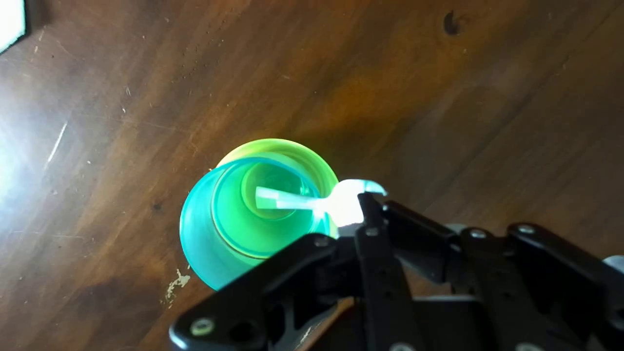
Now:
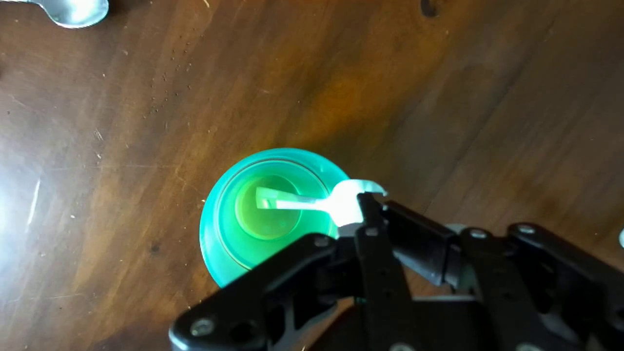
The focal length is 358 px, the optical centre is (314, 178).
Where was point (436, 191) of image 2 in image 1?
[431, 201]
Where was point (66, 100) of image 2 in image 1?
[105, 54]
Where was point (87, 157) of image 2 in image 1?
[113, 109]
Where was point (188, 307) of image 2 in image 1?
[176, 269]
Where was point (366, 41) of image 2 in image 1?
[388, 46]
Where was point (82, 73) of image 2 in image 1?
[125, 32]
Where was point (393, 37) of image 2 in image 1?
[413, 46]
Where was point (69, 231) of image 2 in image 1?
[83, 175]
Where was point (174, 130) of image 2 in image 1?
[196, 98]
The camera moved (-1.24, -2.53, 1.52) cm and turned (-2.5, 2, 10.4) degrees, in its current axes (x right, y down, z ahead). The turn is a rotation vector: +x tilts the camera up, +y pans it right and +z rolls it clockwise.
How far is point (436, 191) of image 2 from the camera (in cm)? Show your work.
Same point in image 1: (431, 201)
Lens distortion: small
Without the rotation = (431, 201) rotated by (2.5, -2, -10.4) degrees = (418, 165)
Shift in y = 165 − 191 = -26 px
Pixels from centre = 165 − 178 = -13 px
Depth = (focal length × move down − pixels from centre × move ahead) ÷ shift = (358 × (-2.53) − (-13) × 1.52) ÷ (-26) = (-905.74 − (-19.76)) ÷ (-26) = -885.98 ÷ (-26) = 34.1 cm
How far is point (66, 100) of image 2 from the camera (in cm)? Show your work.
Same point in image 1: (105, 54)
Lens distortion: small
Without the rotation = (105, 54) rotated by (2.5, -2, -10.4) degrees = (64, 76)
Shift in y = 76 − 100 = -24 px
Pixels from centre = 76 − 178 = -102 px
Depth = (focal length × move down − pixels from centre × move ahead) ÷ shift = (358 × (-2.53) − (-102) × 1.52) ÷ (-24) = (-905.74 − (-155.04)) ÷ (-24) = -750.7 ÷ (-24) = 31.3 cm
